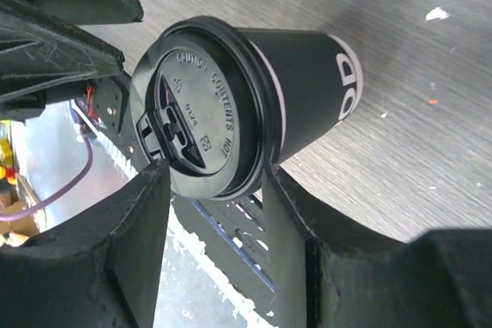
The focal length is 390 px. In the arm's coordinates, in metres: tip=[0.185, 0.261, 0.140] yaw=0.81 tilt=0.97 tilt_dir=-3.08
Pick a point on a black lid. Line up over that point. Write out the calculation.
Black lid: pixel (198, 103)
Where the gripper would land: (244, 156)
Error right in the image ≈ -0.028 m
Error up in the image ≈ 0.018 m
Image right, in the arm's axes = (cos(yaw), sin(yaw)) = (cos(0.81), sin(0.81)) = (0.689, 0.724)
Image up, in the arm's axes = (-sin(yaw), cos(yaw)) = (-0.724, 0.689)
Move = error right × image right + error up × image up = -0.028 × (0.689, 0.724) + 0.018 × (-0.724, 0.689) = (-0.032, -0.008) m
New position = tip + move = (0.185, 0.261) + (-0.032, -0.008) = (0.153, 0.253) m
Length of the move = √((-0.032)² + (-0.008)²) = 0.033 m
Lined up before the move (within 0.02 m)? 0.033 ≥ 0.02, so no
